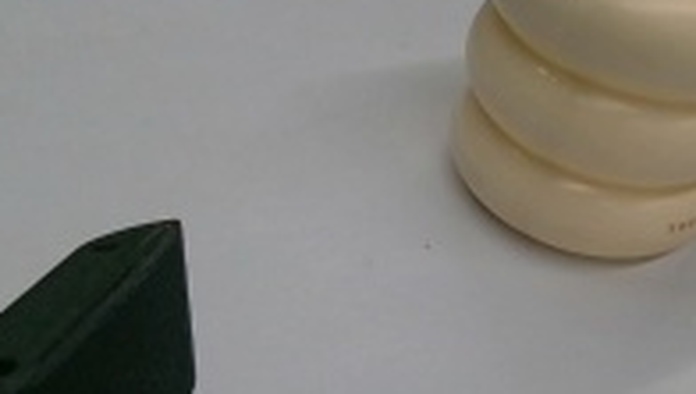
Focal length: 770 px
Which lies at a shorter distance from the camera: the holder at (633, 62) or the surface at (204, 211)? Return JSON.
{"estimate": "holder at (633, 62)"}
What distance is the surface at (211, 388) from the camera at? Measure in mm. Return JSON.
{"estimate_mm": 212}
Find the depth of the surface at (271, 370). Measure in mm. Return JSON.
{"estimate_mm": 216}
What distance separates the surface at (640, 292) from the camera? Measure in mm. Return JSON.
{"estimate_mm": 247}
Quick check: how far is the surface at (8, 267) from the holder at (633, 62)? Measure in mm. Return JSON.
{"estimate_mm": 190}
Please give distance of the surface at (271, 370) from the surface at (640, 292). Measure in mm. Return JSON.
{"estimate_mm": 124}
